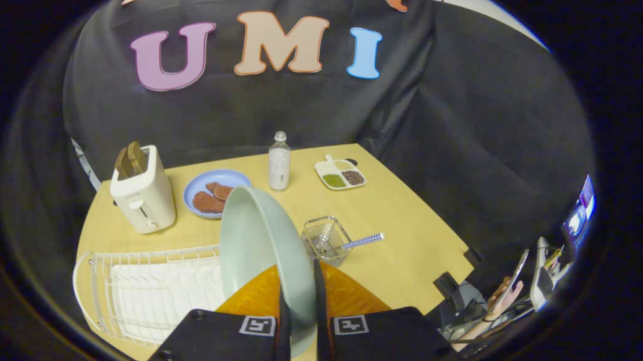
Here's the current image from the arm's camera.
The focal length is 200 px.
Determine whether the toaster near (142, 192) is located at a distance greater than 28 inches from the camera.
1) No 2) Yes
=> 1
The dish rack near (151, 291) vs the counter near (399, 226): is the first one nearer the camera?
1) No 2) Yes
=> 2
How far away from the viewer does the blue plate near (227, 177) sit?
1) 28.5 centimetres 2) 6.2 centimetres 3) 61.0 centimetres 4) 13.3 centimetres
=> 3
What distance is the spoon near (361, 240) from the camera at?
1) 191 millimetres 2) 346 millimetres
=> 2
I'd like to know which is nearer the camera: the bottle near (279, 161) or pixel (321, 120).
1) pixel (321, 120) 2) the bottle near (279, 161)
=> 2
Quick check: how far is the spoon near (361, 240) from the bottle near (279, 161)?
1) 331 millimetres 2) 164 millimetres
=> 1
